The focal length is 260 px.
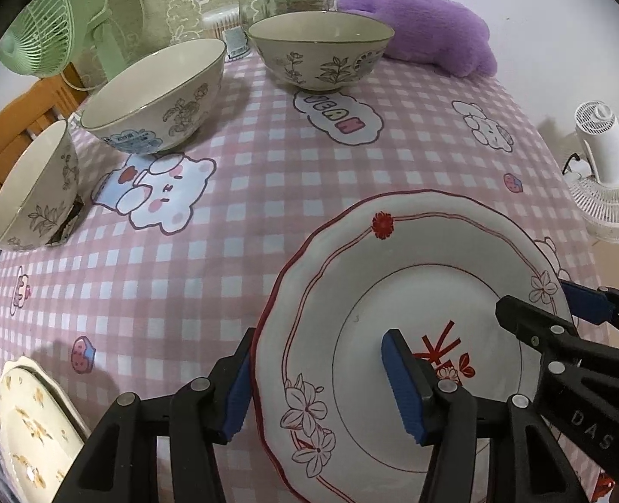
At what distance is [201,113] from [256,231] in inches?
3.94

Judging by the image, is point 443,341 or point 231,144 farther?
point 231,144

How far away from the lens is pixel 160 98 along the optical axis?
0.389ft

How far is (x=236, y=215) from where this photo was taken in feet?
0.531

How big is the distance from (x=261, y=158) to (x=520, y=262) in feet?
0.601

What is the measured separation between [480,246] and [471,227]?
12 millimetres

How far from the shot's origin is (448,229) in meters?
0.126

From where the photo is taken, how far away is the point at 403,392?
0.080 meters

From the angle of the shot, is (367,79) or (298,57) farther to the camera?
(367,79)

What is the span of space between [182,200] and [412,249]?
0.500 ft

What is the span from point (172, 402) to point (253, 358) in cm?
3.8

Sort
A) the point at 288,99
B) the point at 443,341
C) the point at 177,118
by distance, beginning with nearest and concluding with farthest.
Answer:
the point at 443,341
the point at 177,118
the point at 288,99

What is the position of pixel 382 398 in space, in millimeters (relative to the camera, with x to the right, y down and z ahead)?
(35, 71, 110)

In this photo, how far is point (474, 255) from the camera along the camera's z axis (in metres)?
0.126

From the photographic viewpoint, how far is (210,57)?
0.509 ft

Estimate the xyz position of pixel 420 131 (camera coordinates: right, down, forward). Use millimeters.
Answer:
(93, -104, 196)

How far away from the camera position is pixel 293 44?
14.4cm

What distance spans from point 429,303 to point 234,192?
0.456 ft

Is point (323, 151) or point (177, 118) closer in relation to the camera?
point (177, 118)

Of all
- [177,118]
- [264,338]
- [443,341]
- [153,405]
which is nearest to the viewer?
[153,405]

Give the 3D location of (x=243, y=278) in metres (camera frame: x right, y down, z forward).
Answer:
(-0.037, 0.015, 0.144)

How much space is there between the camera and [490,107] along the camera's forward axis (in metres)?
0.227

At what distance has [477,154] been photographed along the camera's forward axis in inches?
7.38
